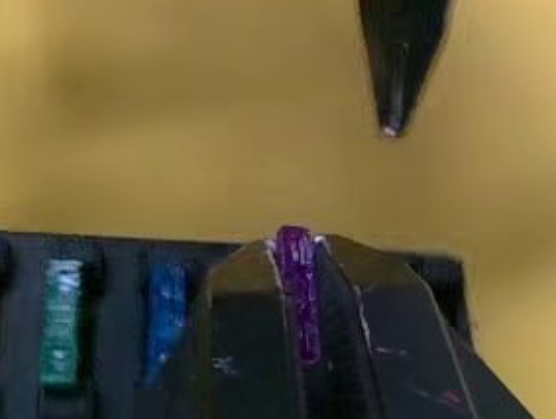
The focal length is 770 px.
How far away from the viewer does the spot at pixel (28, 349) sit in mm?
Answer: 124 mm
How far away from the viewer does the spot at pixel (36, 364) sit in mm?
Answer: 123 mm
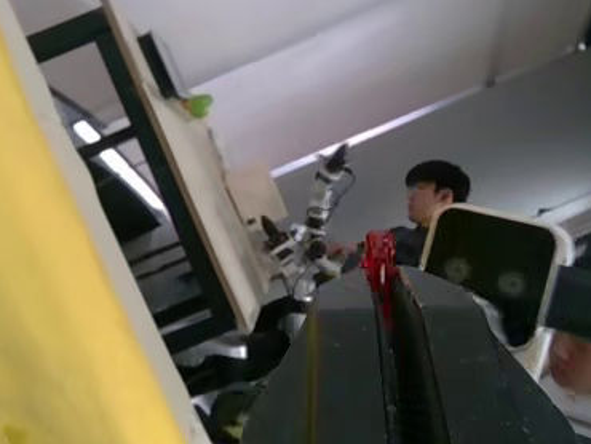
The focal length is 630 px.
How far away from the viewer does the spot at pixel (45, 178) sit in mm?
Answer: 571 mm
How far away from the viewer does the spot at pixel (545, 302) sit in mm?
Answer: 206 mm
